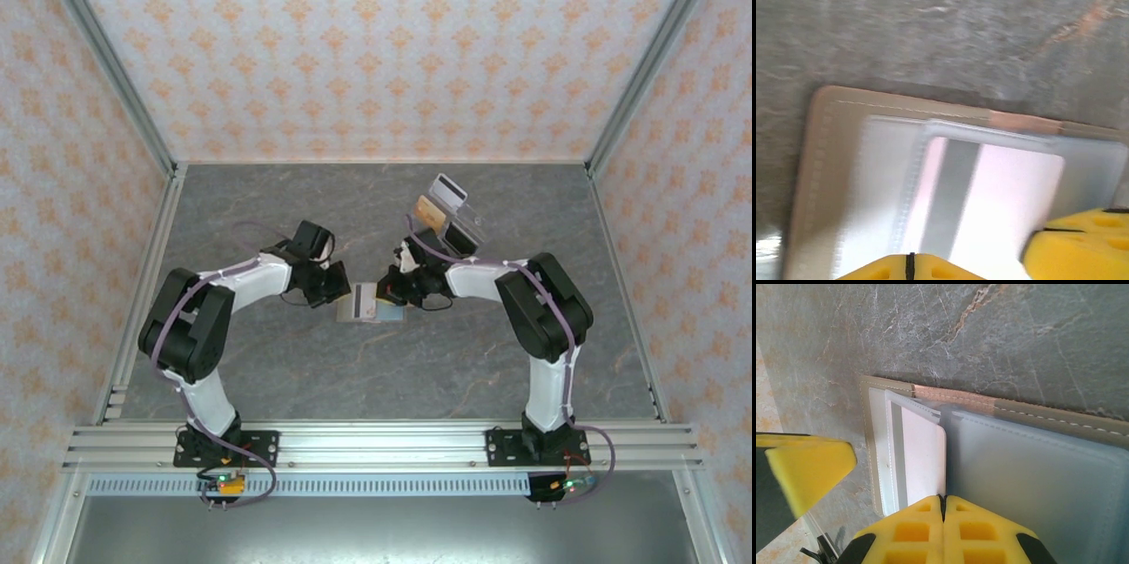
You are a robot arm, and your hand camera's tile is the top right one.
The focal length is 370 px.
what depth is the whitish-pink credit card at [1007, 198] at
I need it in cm. Leave out the unit.
14
what depth is the surface at [810, 222] at
I need it in cm. Leave out the unit.
10
what depth is the surface at [1119, 244] at
I need it in cm. Leave out the unit.
13
what depth is the surface at [1074, 47] at
I need it in cm. Leave out the unit.
15
